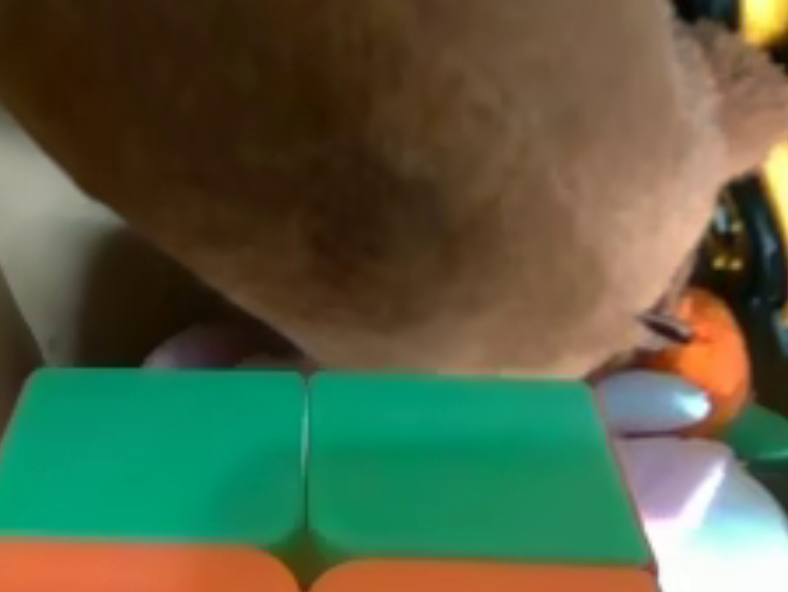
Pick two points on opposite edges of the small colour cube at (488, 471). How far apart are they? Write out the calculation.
True size ≈ 2.4 cm
Edge pixels: (309, 471), (618, 471)
Size in pixels = 618 − 309 = 309 px
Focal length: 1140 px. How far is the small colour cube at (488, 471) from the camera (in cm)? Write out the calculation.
Distance = focal length × true size ÷ size in pixels = 1140 × 2.4 ÷ 309 = 8.9 cm
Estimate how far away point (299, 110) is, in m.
0.11
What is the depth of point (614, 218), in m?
0.12
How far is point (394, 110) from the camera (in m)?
0.11
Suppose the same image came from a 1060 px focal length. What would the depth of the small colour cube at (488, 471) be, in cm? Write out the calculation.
Distance = focal length × true size ÷ size in pixels = 1060 × 2.4 ÷ 309 = 8.2 cm
